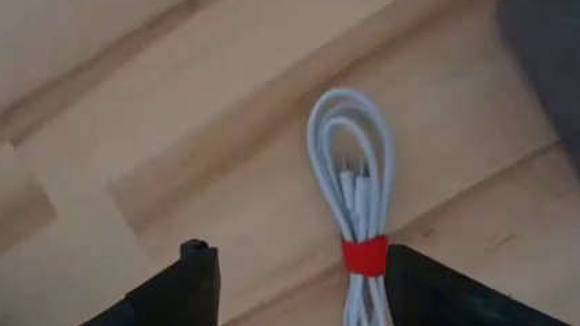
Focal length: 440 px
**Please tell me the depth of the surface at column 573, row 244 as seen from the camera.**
0.216 meters, roughly.

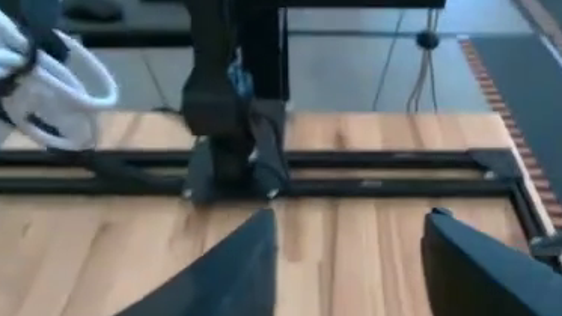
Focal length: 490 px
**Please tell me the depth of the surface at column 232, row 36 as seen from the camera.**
0.526 meters, roughly.

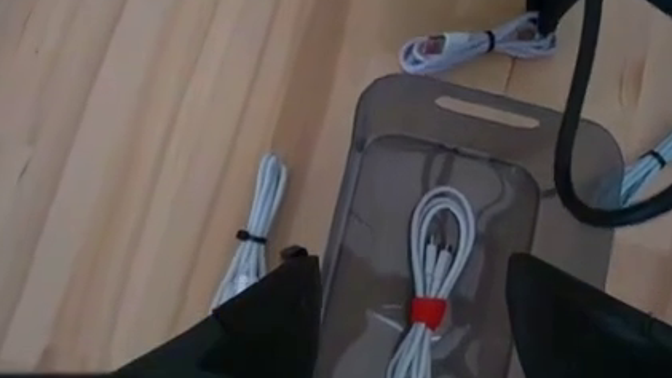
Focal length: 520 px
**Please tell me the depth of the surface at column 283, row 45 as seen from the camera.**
0.351 meters, roughly.

